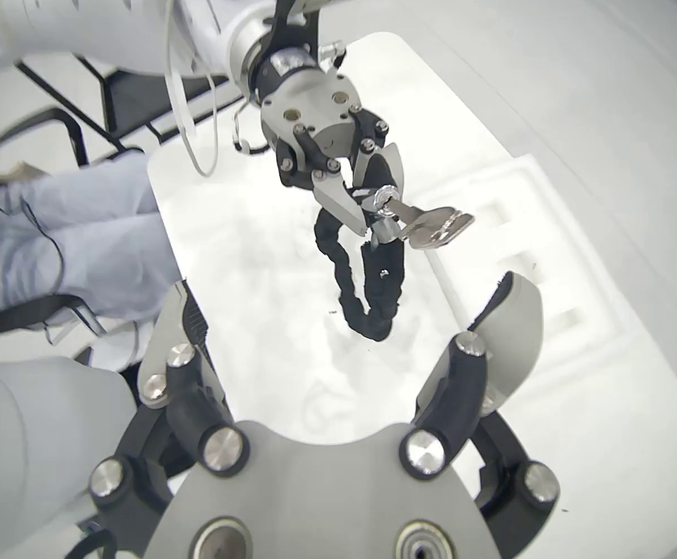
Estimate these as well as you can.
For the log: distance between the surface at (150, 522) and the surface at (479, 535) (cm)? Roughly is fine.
7 centimetres
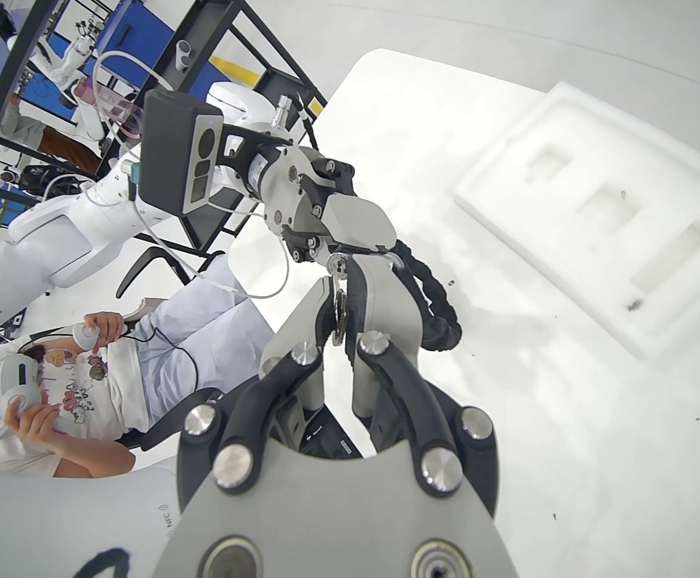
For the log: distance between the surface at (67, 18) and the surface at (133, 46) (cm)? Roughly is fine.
258 centimetres
